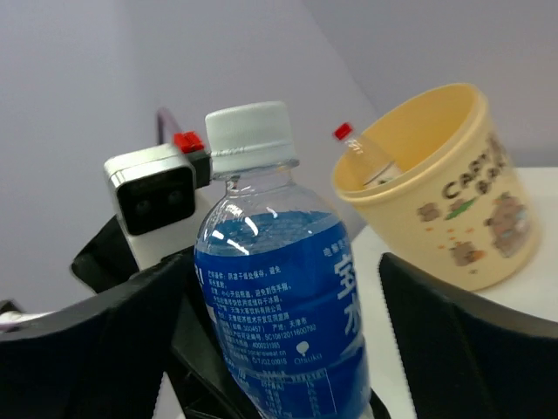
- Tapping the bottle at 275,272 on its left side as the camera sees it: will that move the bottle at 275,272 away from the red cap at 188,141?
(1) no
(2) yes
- (2) yes
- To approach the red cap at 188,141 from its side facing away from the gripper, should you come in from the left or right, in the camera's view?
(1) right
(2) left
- (2) left
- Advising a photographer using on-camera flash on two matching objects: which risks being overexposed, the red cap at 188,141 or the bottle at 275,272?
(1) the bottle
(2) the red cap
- (1) the bottle
